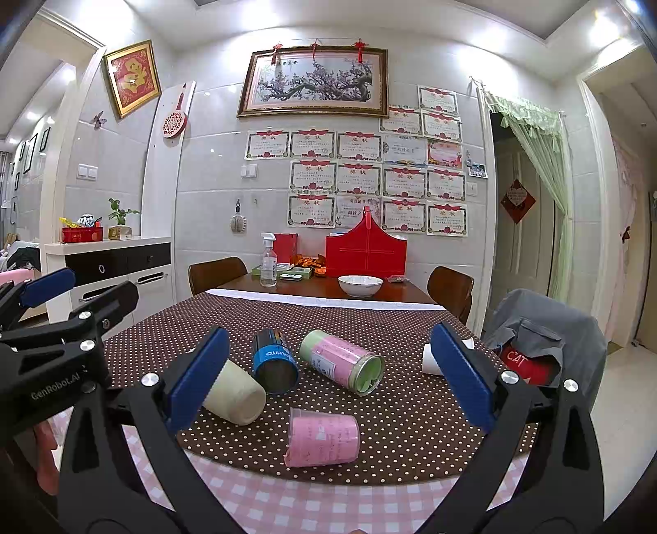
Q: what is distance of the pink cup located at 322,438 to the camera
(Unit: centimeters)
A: About 19.3 centimeters from the camera.
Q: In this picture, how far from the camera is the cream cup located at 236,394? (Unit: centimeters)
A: Depth: 24.1 centimeters.
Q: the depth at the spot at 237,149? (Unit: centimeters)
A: It's about 148.3 centimeters away.
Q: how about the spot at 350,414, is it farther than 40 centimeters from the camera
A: nope
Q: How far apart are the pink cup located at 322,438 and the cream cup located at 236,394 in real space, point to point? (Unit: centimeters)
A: Estimated: 11.1 centimeters.
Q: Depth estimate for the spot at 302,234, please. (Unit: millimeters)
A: It's 1499 millimeters away.
